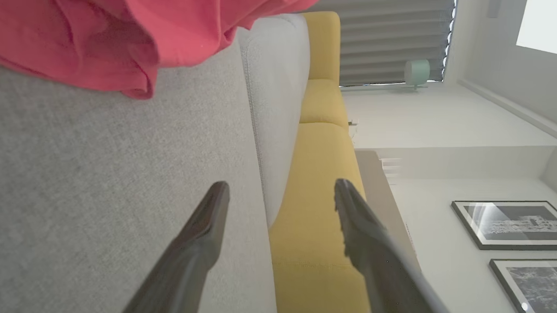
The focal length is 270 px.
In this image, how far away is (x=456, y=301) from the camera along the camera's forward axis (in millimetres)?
1166

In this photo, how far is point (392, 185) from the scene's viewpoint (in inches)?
80.54

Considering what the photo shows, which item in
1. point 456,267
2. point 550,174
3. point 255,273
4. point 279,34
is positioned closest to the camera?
point 255,273

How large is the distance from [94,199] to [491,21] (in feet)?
13.567

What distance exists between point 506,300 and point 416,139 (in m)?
1.263

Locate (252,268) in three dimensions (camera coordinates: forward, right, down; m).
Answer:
(0.367, -0.037, 0.157)

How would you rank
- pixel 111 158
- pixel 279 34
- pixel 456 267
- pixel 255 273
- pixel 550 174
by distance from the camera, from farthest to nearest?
pixel 550 174
pixel 456 267
pixel 279 34
pixel 255 273
pixel 111 158

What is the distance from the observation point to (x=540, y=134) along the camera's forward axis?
2028 mm

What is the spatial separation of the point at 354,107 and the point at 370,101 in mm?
274

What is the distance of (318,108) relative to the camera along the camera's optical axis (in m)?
1.911

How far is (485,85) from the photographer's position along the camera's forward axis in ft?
10.063

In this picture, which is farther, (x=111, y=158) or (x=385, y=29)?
(x=385, y=29)

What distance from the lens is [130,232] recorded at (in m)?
0.153

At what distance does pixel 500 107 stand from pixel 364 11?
189.3 cm

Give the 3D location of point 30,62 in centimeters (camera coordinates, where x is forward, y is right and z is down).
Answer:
(9.8, -9.4, -3.6)

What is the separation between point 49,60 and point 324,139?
4.704 ft

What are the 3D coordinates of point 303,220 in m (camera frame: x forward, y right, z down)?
(0.908, 0.086, 0.219)

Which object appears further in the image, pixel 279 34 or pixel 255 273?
pixel 279 34

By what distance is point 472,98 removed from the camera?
2938mm

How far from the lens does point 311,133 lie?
158.4 centimetres

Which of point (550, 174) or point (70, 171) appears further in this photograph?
point (550, 174)

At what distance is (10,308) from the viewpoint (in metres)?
0.095

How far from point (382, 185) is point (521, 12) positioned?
2.525 meters
